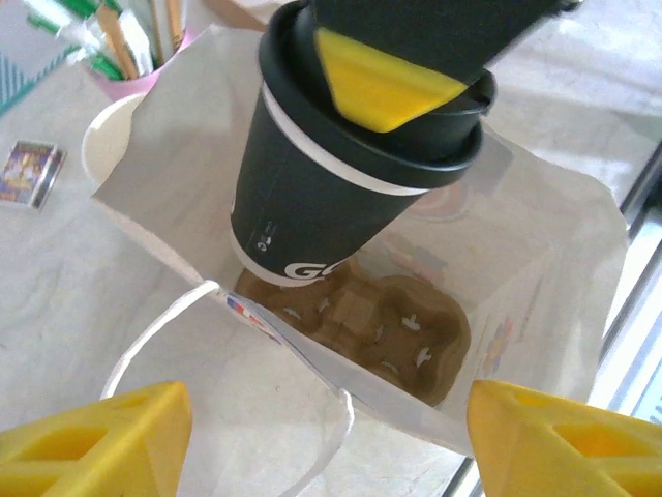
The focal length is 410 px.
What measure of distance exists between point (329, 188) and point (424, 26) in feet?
0.220

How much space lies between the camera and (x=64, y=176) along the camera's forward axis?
19.98 inches

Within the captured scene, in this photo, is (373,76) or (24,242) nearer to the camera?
(373,76)

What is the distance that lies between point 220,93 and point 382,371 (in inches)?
10.75

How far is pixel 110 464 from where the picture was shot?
0.201 feet

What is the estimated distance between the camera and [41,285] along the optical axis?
46.0 cm

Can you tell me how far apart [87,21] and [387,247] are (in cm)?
29.4

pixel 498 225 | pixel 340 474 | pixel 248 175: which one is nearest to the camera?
pixel 248 175

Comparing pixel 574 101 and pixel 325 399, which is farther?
pixel 574 101

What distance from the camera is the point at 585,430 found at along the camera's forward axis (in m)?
0.070

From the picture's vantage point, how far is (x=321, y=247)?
17.4cm

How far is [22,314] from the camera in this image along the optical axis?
450 mm

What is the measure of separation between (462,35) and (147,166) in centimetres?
17.6

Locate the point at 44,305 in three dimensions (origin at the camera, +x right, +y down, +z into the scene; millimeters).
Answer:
(-314, 63, 451)

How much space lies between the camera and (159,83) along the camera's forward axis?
0.654 ft

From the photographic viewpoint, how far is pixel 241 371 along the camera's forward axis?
0.410 meters

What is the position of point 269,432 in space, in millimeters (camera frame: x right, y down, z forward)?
(-53, 175, 388)

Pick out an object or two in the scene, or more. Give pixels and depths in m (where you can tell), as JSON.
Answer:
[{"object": "white cup", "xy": [103, 144], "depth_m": 0.316}, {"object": "white paper bag", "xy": [310, 362]}, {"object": "takeout coffee", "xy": [321, 186], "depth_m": 0.140}]
